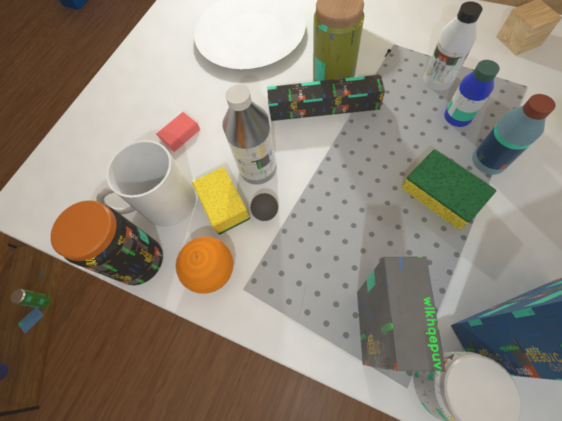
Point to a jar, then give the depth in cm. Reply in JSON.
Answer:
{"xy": [106, 243], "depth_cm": 37.1}

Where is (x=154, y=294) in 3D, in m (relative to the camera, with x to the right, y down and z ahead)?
(-0.185, 0.123, 0.483)

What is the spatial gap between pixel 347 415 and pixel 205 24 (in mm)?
1183

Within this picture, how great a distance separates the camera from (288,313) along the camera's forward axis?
0.46m

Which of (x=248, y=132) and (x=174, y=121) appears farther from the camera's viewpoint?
(x=174, y=121)

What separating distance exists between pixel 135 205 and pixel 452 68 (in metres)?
0.54

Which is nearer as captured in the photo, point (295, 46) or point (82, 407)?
point (295, 46)

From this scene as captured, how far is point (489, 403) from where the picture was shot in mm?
313

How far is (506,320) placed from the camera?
1.031ft

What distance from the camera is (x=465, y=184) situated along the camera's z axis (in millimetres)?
474

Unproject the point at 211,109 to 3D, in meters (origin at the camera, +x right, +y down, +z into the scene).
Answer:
(-0.129, -0.188, 0.615)

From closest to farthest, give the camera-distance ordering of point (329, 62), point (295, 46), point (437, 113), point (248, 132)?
point (248, 132), point (329, 62), point (437, 113), point (295, 46)

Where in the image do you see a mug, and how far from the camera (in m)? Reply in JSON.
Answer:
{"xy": [145, 175], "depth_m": 0.525}

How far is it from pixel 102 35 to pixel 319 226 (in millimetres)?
2083

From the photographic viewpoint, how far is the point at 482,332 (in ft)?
1.20

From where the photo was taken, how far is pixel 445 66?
543 mm

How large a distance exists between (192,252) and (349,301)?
222 millimetres

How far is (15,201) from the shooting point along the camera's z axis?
0.57 metres

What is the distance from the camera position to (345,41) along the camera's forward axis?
0.49 meters
